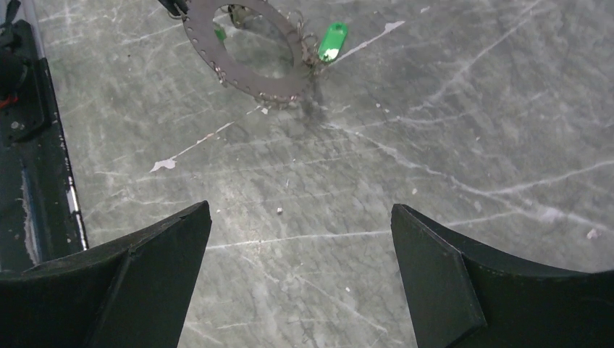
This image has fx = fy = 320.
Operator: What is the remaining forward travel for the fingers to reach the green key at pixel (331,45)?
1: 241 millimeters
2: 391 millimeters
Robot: 1
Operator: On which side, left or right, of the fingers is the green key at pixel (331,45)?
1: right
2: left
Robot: 1
